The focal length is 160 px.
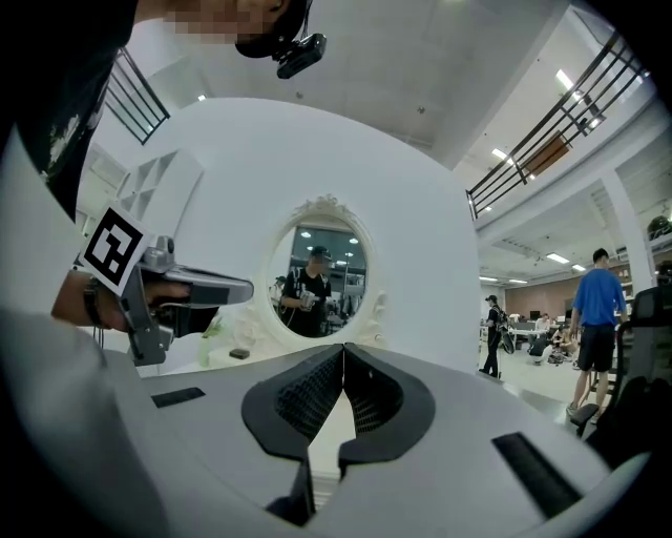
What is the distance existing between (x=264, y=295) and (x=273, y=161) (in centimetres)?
77.4

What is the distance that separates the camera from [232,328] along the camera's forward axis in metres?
0.587

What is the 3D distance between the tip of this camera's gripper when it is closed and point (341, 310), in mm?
574

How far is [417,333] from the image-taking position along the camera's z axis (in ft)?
2.059

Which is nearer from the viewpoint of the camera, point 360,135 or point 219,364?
point 219,364

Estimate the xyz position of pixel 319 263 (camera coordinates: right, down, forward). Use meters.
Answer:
(-0.091, -0.023, 0.705)

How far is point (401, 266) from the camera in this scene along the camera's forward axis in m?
0.684

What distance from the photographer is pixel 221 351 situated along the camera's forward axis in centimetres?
49.6

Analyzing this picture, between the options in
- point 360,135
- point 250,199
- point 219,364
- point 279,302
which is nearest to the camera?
point 219,364

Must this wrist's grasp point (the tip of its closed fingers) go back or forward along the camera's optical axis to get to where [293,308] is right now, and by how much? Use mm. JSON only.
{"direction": "forward", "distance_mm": 555}

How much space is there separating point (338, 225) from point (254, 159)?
717mm

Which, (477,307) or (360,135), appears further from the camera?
(360,135)

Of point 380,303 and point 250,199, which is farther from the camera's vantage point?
point 250,199

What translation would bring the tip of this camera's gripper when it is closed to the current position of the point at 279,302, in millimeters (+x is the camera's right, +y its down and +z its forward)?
(-256, 94, 554)

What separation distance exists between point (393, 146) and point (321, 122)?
541 millimetres

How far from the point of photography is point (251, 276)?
0.646m

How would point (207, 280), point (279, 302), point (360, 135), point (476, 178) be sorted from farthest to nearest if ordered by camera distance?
point (476, 178), point (360, 135), point (279, 302), point (207, 280)

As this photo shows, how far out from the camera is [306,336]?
0.634 m

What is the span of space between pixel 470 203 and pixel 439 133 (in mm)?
2154

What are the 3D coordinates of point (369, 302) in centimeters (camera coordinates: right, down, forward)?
(11.8, 13.7, 63.3)

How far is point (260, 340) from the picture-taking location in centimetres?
58.6

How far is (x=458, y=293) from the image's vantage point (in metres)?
0.680

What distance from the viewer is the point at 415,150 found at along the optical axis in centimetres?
88.4

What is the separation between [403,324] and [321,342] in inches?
13.80

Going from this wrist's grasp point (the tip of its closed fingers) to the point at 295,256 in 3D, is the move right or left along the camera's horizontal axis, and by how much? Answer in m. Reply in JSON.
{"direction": "left", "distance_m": 0.195}

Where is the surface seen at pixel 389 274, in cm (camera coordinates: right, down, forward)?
(21.2, 2.7, 67.1)

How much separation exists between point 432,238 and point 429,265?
14.7cm
